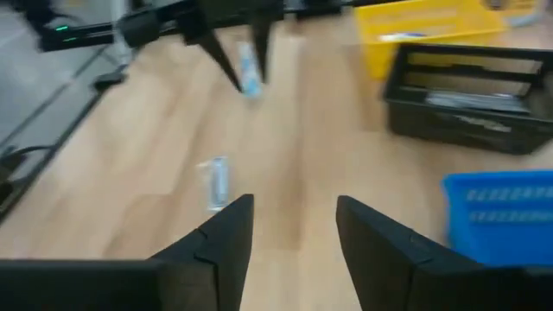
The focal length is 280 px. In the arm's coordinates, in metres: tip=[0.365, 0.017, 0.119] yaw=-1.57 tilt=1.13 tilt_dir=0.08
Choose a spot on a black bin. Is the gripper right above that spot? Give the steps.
Black bin: at (488, 72)
Where the gripper would land: (317, 307)
Error right in the image ≈ 0.209 m
Error up in the image ≈ 0.214 m
Image right, in the arm's axes = (cos(yaw), sin(yaw)) = (cos(-1.57), sin(-1.57)) = (0.001, -1.000)
Image up, in the arm's axes = (-sin(yaw), cos(yaw)) = (1.000, 0.001)
Move = error right · image right + error up · image up = 0.209 · (0.001, -1.000) + 0.214 · (1.000, 0.001) = (0.214, -0.209) m
New position = tip + move = (0.365, 0.017) + (0.214, -0.209) = (0.579, -0.192) m
Length of the move = √(0.214² + (-0.209)²) = 0.299 m
Lined up (within 0.02 m)? 0.299 ≥ 0.02, so no
